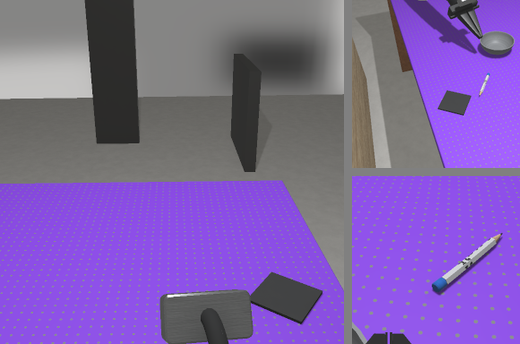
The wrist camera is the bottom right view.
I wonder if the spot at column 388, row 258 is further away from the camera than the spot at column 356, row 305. Yes.
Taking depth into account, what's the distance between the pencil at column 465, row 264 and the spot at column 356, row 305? 11.2 cm.
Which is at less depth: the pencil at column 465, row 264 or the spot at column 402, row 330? The spot at column 402, row 330.
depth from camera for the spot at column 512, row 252 30.8 cm.
